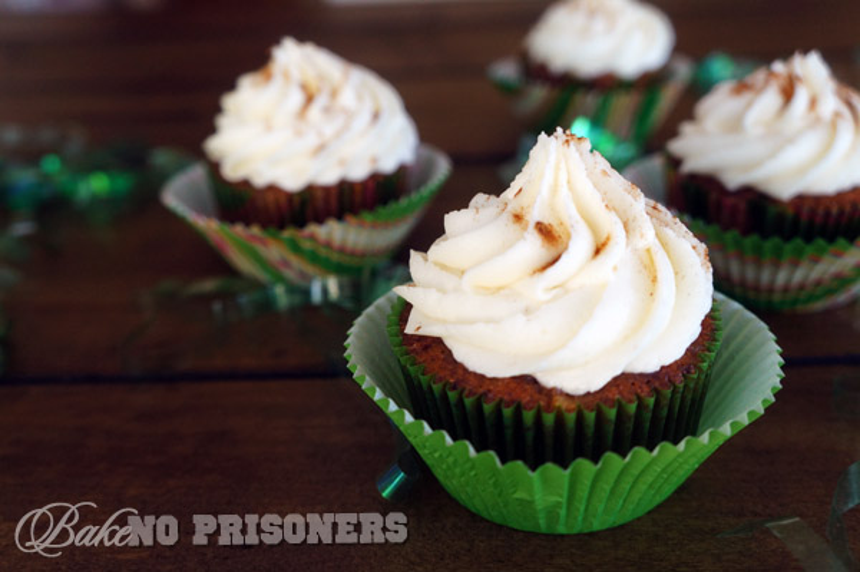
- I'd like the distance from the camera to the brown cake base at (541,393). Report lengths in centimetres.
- 27.7 cm.
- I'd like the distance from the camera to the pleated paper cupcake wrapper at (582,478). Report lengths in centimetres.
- 27.3 cm.
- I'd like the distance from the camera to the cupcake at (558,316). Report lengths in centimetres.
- 27.7 cm.
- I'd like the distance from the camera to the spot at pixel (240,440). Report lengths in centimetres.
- 32.7 cm.
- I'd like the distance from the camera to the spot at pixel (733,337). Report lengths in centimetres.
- 31.3 cm.
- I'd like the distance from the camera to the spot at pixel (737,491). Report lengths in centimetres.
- 30.0 cm.
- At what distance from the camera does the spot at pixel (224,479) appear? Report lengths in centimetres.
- 31.3 cm.
